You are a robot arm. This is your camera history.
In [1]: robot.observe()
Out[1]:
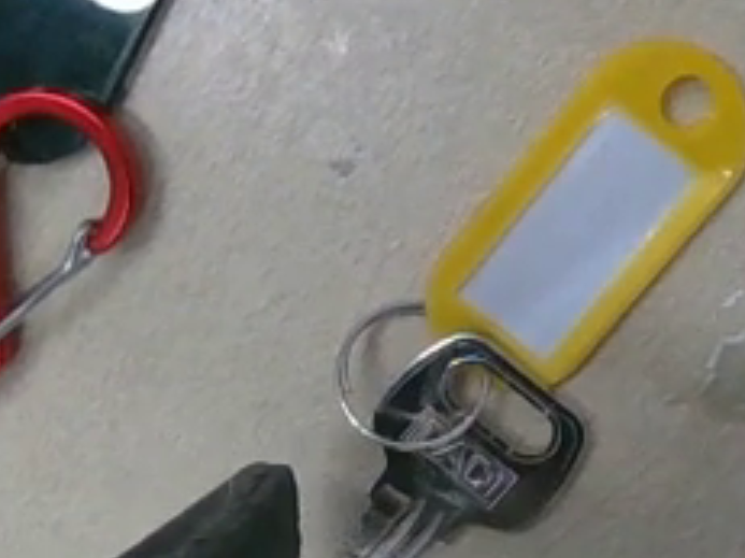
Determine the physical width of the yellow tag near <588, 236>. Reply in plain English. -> That'd be about 0.022 m.
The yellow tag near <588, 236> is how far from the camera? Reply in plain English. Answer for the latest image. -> It's roughly 0.154 m from the lens.
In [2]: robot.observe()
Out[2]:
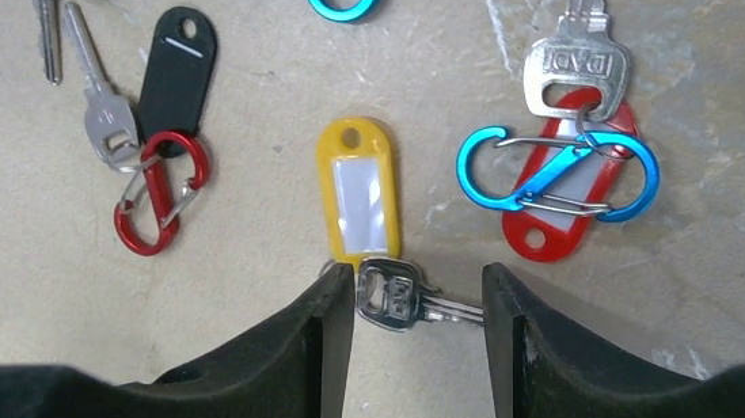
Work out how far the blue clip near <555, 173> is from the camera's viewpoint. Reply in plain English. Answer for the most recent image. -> 0.136 m or so.
